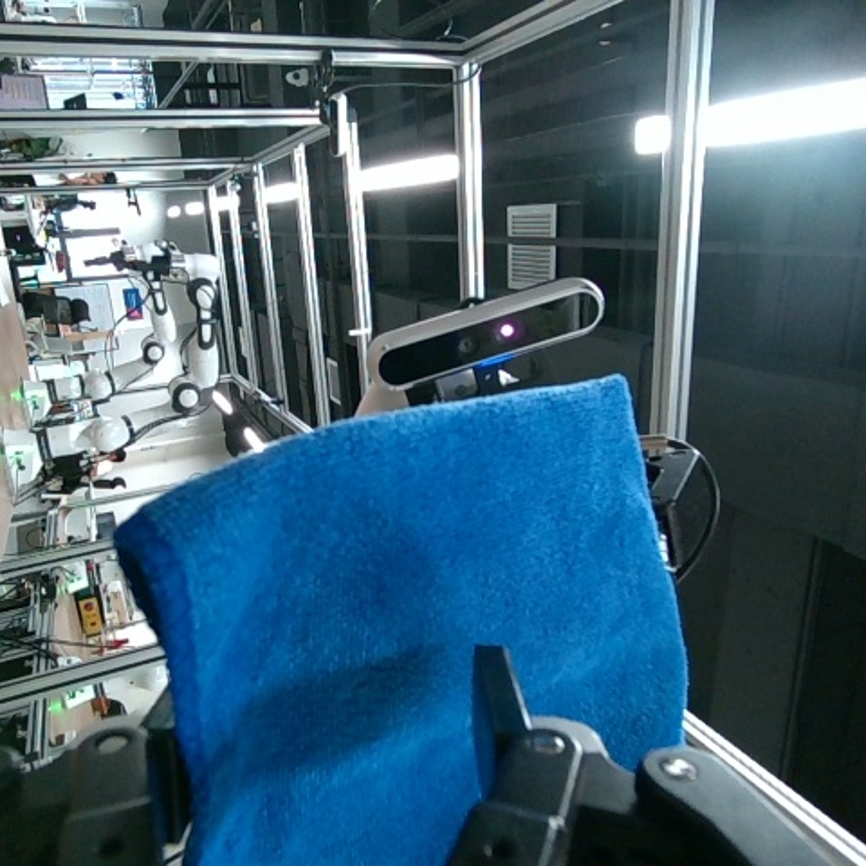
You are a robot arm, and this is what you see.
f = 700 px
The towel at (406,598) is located 4 cm from the end effector's fingertips.
